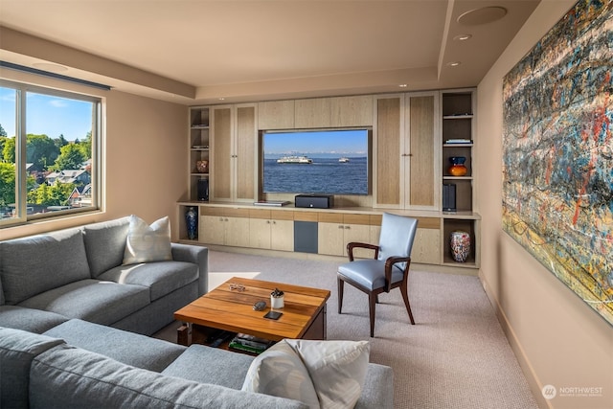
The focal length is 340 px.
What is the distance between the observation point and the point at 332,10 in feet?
8.64

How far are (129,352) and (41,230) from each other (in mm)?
2756

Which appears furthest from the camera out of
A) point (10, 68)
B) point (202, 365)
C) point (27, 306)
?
point (10, 68)

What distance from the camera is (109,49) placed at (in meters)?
3.51

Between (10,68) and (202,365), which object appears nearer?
(202,365)

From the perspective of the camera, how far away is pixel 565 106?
156 cm

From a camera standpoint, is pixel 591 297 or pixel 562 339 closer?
pixel 591 297

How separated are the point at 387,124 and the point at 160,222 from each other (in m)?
3.20

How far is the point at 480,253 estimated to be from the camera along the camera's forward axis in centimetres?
414

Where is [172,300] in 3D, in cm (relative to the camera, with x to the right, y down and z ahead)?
(-114, 82, 294)

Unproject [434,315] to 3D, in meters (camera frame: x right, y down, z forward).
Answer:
(1.17, 1.01, 3.13)

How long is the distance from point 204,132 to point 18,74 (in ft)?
9.61

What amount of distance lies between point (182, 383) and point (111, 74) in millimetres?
3984

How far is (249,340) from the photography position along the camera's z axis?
7.03 ft

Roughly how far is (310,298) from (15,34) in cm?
338

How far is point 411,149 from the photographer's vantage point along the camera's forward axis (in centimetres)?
468

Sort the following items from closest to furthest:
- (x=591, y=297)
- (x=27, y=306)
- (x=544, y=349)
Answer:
(x=591, y=297)
(x=544, y=349)
(x=27, y=306)

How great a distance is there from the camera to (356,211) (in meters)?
4.69

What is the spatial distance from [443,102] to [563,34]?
3335mm

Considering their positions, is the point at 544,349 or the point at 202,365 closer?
the point at 202,365

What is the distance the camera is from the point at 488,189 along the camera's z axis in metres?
3.61

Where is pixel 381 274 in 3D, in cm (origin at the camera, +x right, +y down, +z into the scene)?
(64, 59, 290)

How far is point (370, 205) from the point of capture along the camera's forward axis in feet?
16.6
